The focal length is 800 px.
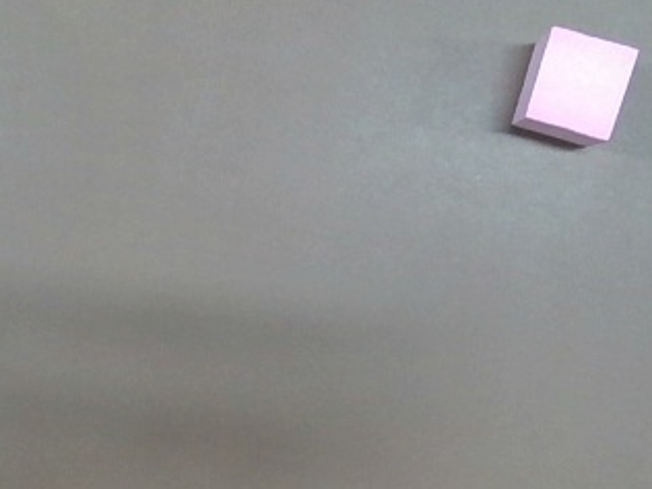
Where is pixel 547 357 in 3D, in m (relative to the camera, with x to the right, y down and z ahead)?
(0.173, 0.090, 0.624)

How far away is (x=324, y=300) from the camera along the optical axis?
2.073 feet

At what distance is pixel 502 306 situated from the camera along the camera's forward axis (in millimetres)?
624

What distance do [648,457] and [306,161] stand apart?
1.166ft

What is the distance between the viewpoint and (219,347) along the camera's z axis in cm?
63.9

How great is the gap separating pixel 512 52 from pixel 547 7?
0.130ft

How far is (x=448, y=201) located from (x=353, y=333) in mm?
126

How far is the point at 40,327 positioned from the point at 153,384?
10.5 centimetres

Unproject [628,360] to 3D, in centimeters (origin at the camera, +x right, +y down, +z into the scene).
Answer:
(23.4, 9.1, 62.0)

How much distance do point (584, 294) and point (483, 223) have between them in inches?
3.73

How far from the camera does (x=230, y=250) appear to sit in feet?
2.08

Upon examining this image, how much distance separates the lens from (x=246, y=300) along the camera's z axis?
636 millimetres

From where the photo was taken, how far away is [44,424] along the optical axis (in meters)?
0.65

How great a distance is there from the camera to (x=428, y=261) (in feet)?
2.05

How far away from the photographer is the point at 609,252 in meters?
0.62

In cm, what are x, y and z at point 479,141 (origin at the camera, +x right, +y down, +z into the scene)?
(11.5, -7.6, 61.9)

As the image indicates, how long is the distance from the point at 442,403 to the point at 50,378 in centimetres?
32.3

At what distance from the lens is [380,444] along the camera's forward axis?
0.64m
